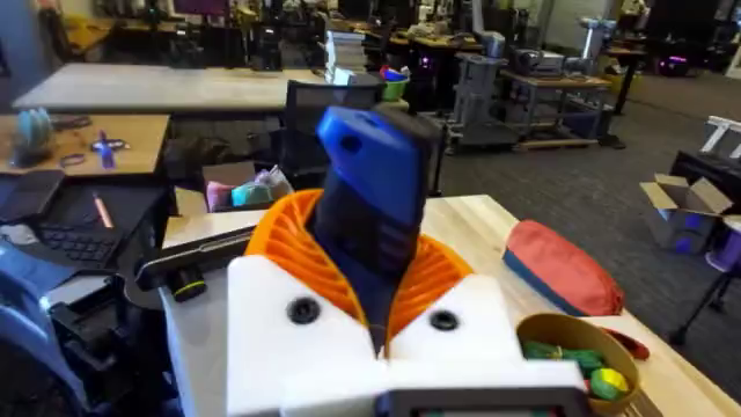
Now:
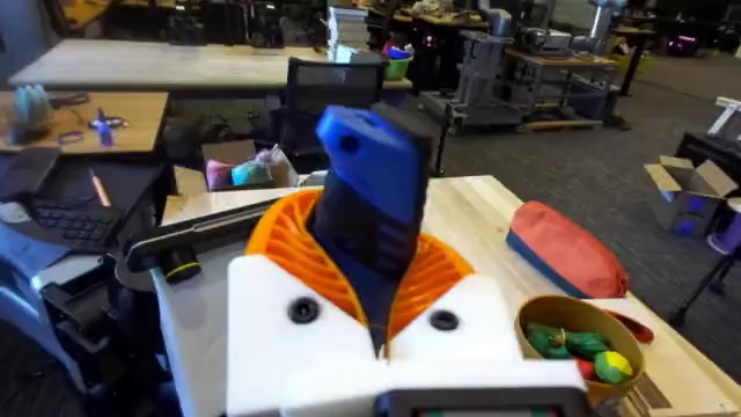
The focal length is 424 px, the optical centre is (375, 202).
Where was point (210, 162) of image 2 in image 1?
[210, 184]
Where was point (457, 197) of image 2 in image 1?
[454, 216]
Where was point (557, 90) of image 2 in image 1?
[552, 110]
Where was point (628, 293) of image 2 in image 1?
[623, 311]
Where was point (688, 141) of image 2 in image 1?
[682, 160]
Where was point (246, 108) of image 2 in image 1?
[245, 129]
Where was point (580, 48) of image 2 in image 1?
[573, 68]
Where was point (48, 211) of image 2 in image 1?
[52, 233]
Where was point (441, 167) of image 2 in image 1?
[439, 187]
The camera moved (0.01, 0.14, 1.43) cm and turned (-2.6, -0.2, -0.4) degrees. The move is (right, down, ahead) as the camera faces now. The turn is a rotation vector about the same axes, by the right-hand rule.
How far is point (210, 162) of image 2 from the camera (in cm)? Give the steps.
In image 1: (210, 184)
Lens distortion: small
Corrected for the turn = (210, 184) rotated by (2.6, 0.2, 0.4) degrees = (211, 164)
Shift in y = 164 - 162 = 2 px, too small to triangulate
Depth: about 107.3 cm
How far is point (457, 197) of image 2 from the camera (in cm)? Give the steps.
In image 1: (454, 216)
Lens distortion: small
Corrected for the turn = (454, 216) rotated by (2.6, 0.2, 0.4) degrees = (455, 197)
Shift in x = 455 - 457 = -2 px, too small to triangulate
Depth: about 98.3 cm
